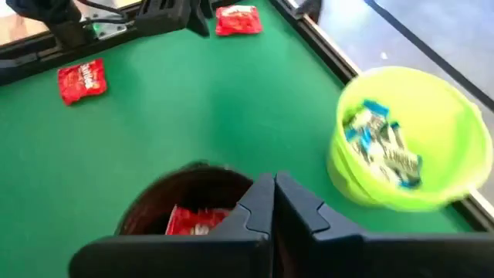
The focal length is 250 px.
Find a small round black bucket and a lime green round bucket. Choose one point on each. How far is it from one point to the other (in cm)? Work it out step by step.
Small round black bucket: pixel (162, 197), depth ≈ 23.7 cm
Lime green round bucket: pixel (417, 139), depth ≈ 31.9 cm
Difference in the image plane ≈ 30.2 cm
Depth difference = 31.9 − 23.7 = 8.2 cm
Straight-line distance = √(difference in the image plane² + depth difference²) = √(30.2² + 8.2²) = 31.3 cm
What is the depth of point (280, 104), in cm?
39.8
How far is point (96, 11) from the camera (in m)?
0.453
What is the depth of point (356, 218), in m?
0.320
